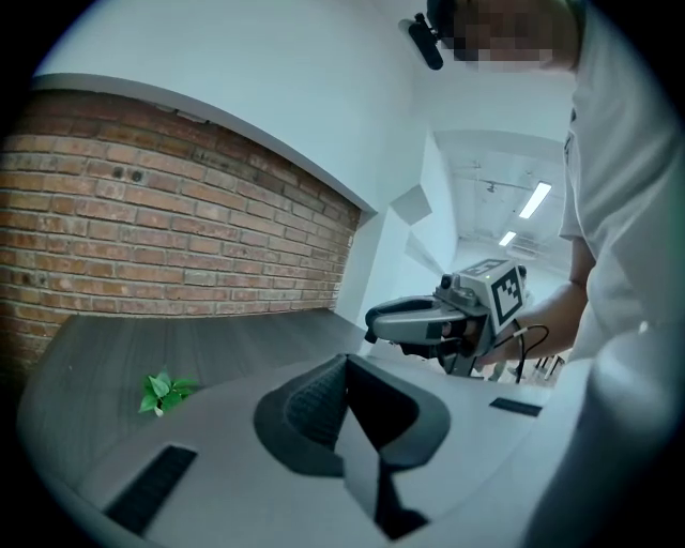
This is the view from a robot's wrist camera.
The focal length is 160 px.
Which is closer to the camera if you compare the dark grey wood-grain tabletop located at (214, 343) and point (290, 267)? The dark grey wood-grain tabletop located at (214, 343)
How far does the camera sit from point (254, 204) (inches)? 21.6 inches
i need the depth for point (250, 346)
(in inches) 18.0 inches
